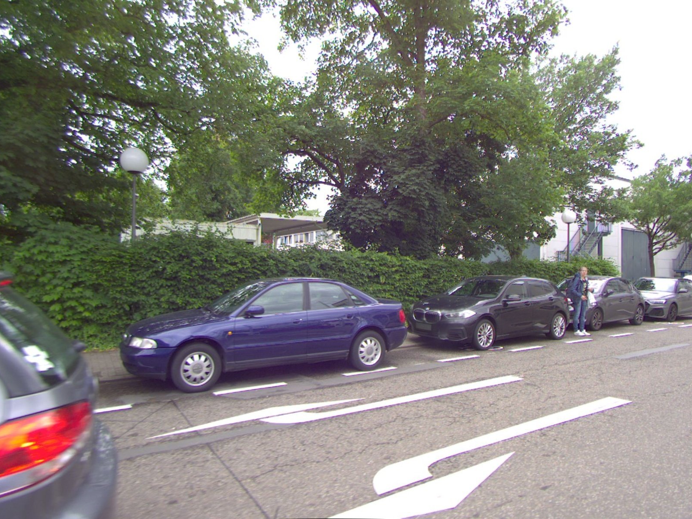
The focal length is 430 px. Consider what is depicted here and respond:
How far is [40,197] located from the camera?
9.48 meters

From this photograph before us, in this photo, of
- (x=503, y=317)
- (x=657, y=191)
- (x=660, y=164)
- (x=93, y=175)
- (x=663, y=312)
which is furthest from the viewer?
(x=660, y=164)

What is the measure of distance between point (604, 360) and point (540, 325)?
278 centimetres

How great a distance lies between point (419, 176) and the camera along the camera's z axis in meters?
11.7

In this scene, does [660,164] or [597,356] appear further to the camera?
[660,164]

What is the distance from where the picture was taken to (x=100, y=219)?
11.2 meters

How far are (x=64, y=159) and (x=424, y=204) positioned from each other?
941cm

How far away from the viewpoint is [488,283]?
1077 centimetres

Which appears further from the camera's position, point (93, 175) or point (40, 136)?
point (93, 175)

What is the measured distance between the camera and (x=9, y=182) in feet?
24.0

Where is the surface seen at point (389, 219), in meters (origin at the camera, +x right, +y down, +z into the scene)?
(1.45, -1.29, 14.29)

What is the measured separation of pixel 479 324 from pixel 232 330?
17.1 feet

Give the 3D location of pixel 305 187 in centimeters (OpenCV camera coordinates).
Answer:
(-164, -276, 1704)

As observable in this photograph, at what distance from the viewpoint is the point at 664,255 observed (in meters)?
39.4

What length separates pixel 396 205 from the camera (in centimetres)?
1195

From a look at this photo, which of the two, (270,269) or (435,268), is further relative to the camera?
(435,268)

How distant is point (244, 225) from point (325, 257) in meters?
16.8

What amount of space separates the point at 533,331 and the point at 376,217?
499 cm

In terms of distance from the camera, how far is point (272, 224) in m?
34.7

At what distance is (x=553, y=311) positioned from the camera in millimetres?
10252

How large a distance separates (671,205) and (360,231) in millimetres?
21896

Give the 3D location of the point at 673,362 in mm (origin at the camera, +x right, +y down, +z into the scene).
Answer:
(5319, 1612, 7079)

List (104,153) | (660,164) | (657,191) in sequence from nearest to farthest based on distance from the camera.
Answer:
(104,153)
(657,191)
(660,164)
